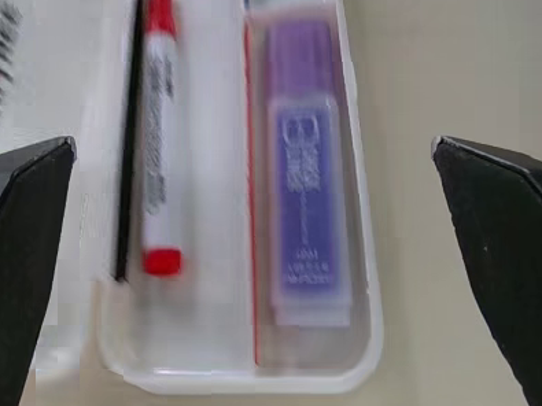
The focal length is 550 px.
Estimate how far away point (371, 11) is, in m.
0.221
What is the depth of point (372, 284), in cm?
17.3
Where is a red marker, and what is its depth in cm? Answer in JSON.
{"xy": [161, 236], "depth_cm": 18.8}
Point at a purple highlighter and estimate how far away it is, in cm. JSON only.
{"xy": [310, 275], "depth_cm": 16.6}
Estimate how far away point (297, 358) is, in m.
0.168
